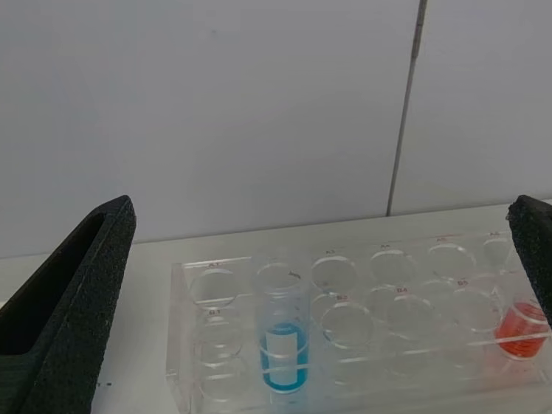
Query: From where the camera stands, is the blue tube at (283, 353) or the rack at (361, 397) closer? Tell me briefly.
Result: The closer one is the blue tube.
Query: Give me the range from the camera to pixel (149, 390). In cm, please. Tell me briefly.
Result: The camera is 32.7 centimetres from pixel (149, 390).
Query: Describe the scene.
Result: A clear plastic rack with round holes sits on a white surface against a pale wall. It holds a clear tube with blue contents and, at the right, something red that is partly hidden. Two dark gripper fingers show at the left and right edges.
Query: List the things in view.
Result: Clear rack, blue-filled tube, red container, white surface, wall, gripper fingers
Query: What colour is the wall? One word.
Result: White
